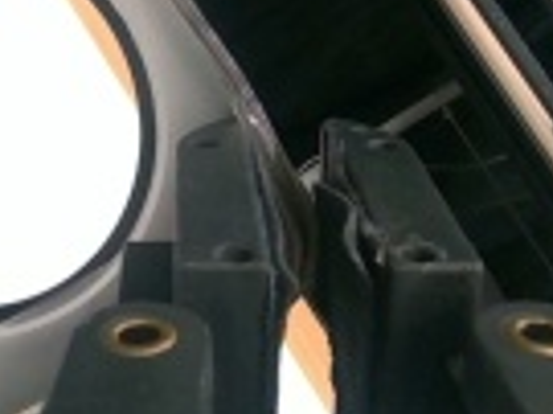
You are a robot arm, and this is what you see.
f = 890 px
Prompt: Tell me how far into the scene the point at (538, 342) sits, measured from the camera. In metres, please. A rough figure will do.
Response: 0.07

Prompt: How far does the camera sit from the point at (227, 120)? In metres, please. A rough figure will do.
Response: 0.09

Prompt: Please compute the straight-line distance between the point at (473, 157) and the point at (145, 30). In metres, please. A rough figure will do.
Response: 1.78

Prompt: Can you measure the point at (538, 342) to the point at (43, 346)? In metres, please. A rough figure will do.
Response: 0.05

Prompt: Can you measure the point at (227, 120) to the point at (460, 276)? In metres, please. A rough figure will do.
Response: 0.03

